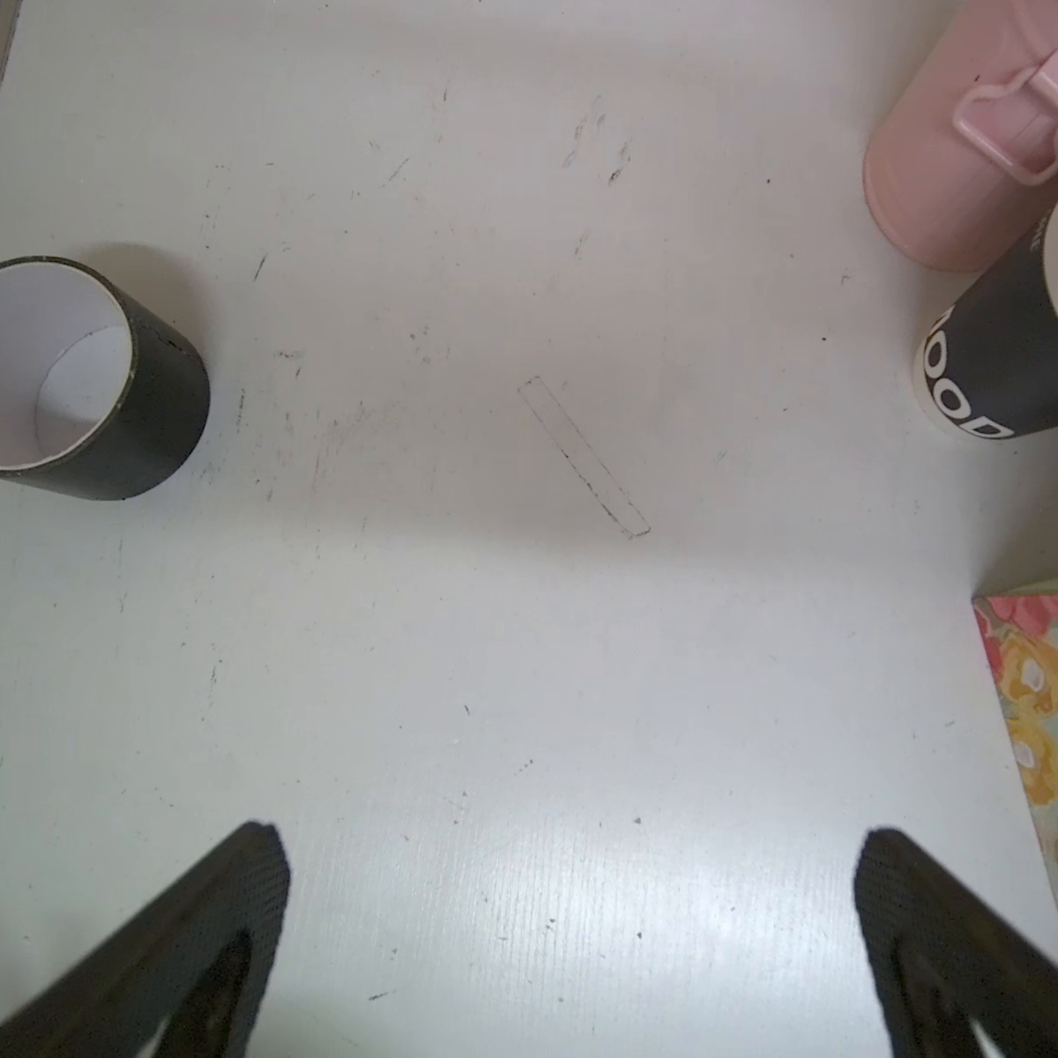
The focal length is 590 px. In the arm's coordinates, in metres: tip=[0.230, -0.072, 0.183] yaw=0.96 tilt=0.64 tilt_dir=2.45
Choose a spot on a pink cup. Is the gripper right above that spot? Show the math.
Pink cup: pixel (1030, 85)
Where the gripper would land: (542, 721)
Offset right in the image ≈ 0.172 m
Offset up in the image ≈ 0.218 m
Image right, in the arm's axes = (cos(yaw), sin(yaw)) = (cos(0.96), sin(0.96)) = (0.574, 0.819)
Image up, in the arm's axes = (-sin(yaw), cos(yaw)) = (-0.819, 0.574)
Move = offset right × image right + offset up × image up = 0.172 × (0.574, 0.819) + 0.218 × (-0.819, 0.574) = (-0.080, 0.266) m
Goal = tip + move = (0.230, -0.072) + (-0.080, 0.266) = (0.150, 0.194) m
Distance to move = √((-0.080)² + 0.266²) = 0.278 m
Lined up (within 0.02 m)? 0.278 ≥ 0.02, so no
